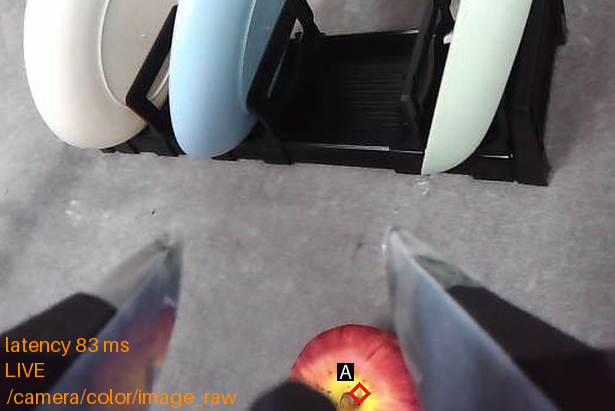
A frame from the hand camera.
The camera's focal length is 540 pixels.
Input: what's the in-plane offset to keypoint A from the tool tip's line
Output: 0.034 meters to the right / 0.126 meters down
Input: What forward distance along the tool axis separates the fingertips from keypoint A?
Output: 0.073 meters
